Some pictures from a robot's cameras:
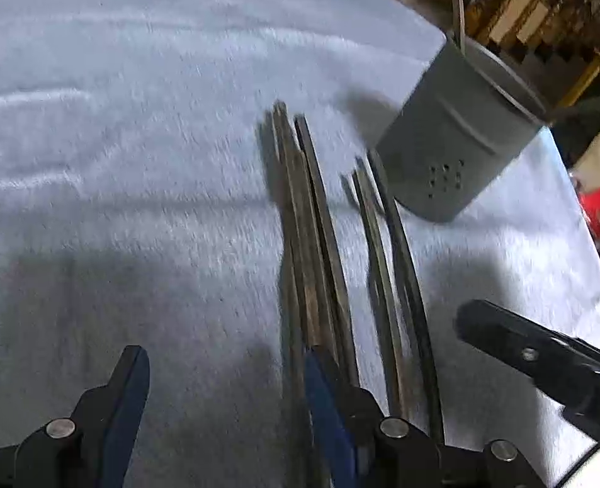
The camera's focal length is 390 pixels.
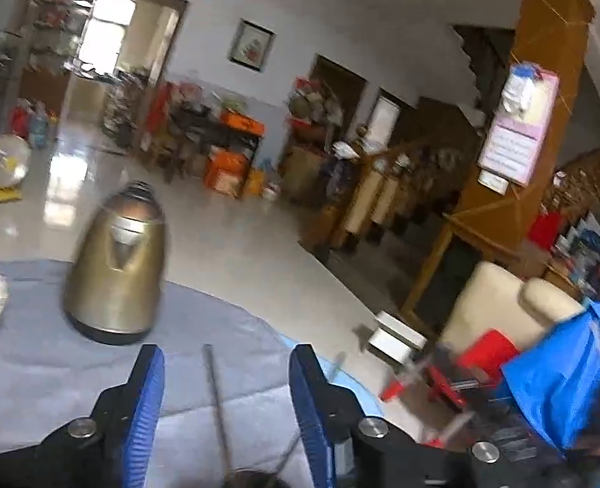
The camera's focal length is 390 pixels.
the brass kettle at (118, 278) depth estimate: 19.3 inches
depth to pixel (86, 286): 19.2 inches
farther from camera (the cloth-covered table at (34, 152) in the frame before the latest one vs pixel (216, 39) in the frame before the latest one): pixel (216, 39) in the frame before the latest one
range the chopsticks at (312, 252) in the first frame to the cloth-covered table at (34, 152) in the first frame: 5.7 inches
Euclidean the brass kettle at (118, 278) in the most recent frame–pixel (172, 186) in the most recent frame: 134.6 inches
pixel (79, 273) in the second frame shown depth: 19.3 inches
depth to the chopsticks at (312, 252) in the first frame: 7.2 inches
